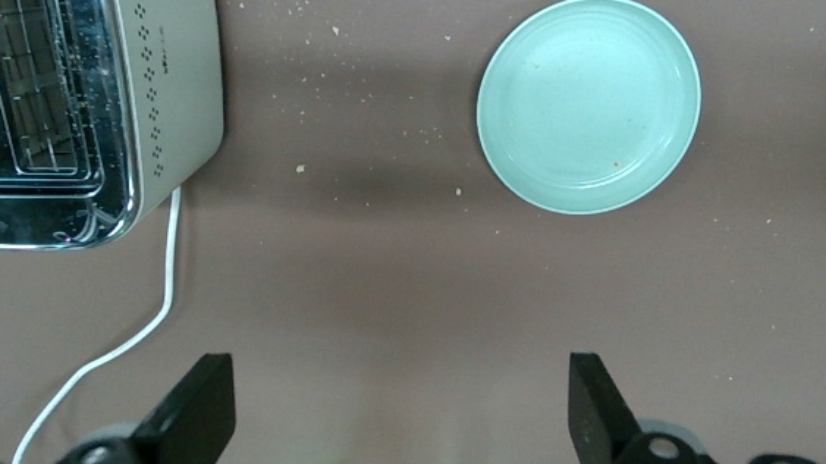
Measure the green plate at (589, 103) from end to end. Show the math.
Physical size: about 20.0 cm
Opposite edges: (507, 186), (669, 24)
Apparent size = sqrt((669 - 507)^2 + (186 - 24)^2) = 229 px
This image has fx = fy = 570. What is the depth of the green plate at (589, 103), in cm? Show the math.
Depth = focal length * physical size / apparent size = 570 * 20.0 / 229 = 49.8 cm
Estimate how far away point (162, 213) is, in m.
0.549
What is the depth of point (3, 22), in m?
0.328
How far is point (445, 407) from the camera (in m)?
0.633
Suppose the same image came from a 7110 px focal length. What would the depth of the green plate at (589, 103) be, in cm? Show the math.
Depth = focal length * physical size / apparent size = 7110 * 20.0 / 229 = 621.0 cm
